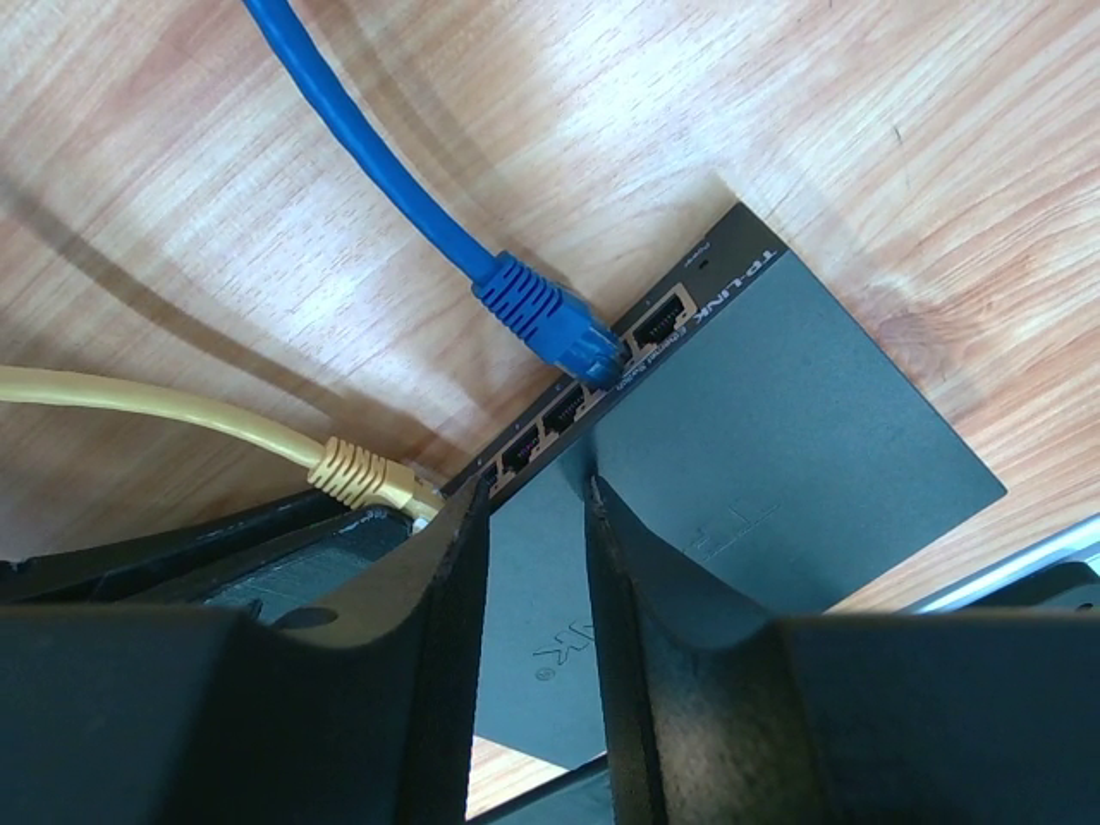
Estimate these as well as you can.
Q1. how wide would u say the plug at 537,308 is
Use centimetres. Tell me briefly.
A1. Somewhere near 1.4 cm.

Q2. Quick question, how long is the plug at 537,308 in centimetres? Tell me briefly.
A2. around 3.4 cm

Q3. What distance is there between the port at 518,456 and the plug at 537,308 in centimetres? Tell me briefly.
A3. Estimated: 4.0 cm.

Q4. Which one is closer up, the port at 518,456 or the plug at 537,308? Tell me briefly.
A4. The plug is closest.

